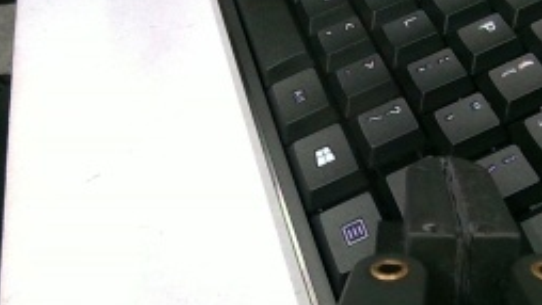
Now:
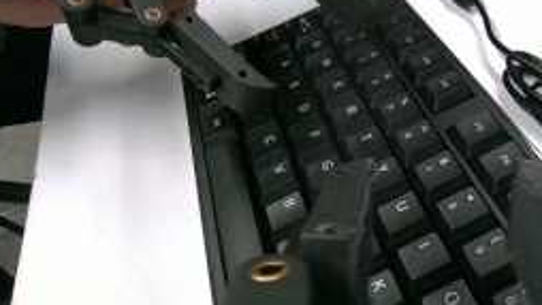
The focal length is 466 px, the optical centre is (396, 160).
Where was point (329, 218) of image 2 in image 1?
on the gripper
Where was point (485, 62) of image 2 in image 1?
out of view
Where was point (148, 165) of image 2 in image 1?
out of view
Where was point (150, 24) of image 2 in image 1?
out of view
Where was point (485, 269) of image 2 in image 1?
out of view
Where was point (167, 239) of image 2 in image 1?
out of view
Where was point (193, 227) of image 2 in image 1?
out of view
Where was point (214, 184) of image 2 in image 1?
out of view
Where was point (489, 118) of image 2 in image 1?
out of view
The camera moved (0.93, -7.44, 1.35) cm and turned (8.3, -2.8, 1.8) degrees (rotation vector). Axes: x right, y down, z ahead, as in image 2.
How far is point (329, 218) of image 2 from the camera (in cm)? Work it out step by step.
Same point in image 1: it moves with the camera, so can't triangulate
Depth by eye ≈ 7.6 cm
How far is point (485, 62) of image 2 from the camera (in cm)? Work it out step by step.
Same point in image 1: out of view, so can't triangulate
Depth by eye ≈ 23.4 cm
